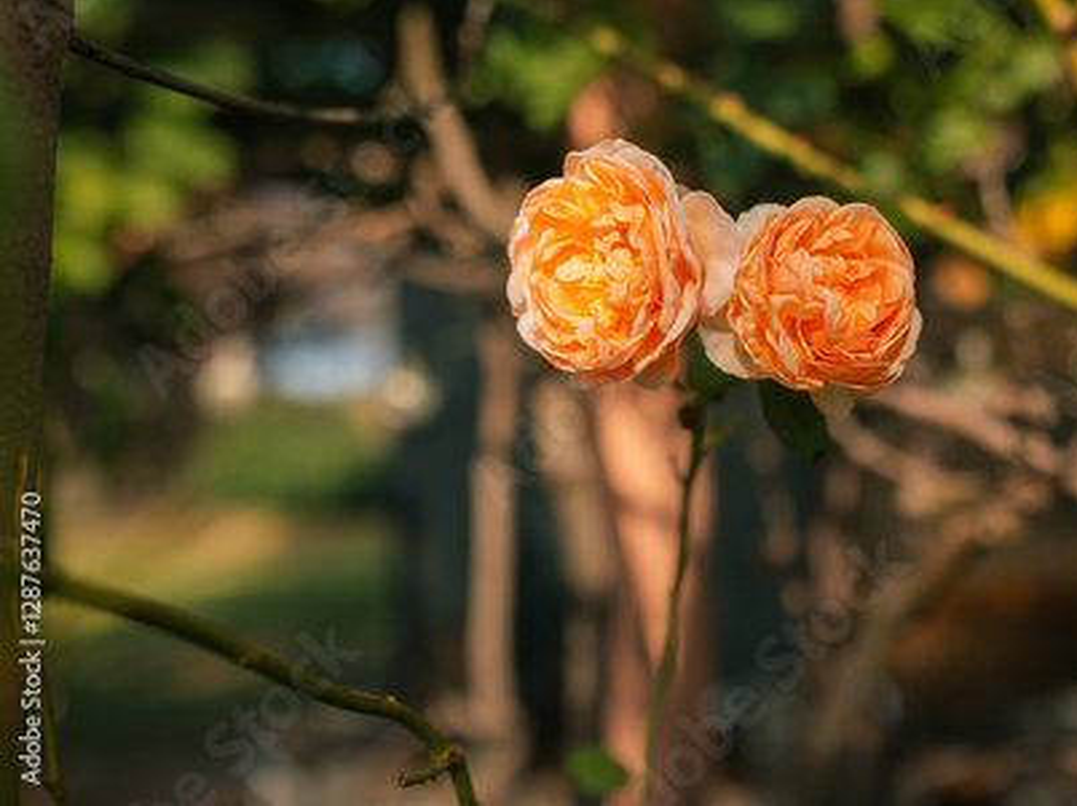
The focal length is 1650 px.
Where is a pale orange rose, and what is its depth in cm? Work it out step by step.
Pixel: (617, 266)
Opposite edges: (577, 376), (655, 159)
Apparent span = sqrt((655 - 577)^2 + (376 - 159)^2) = 231 px
Actual span ≈ 7.5 cm
Distance from the camera = focal length * actual span / apparent span = 1650 * 7.5 / 231 = 53.6 cm
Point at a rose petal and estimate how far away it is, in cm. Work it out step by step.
Pixel: (713, 247)
Opposite edges: (703, 191), (719, 309)
Apparent span = sqrt((719 - 703)^2 + (309 - 191)^2) = 119 px
Actual span ≈ 3.9 cm
Distance from the camera = focal length * actual span / apparent span = 1650 * 3.9 / 119 = 54.1 cm
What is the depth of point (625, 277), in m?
0.53
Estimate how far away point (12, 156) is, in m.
0.46
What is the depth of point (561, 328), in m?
0.54
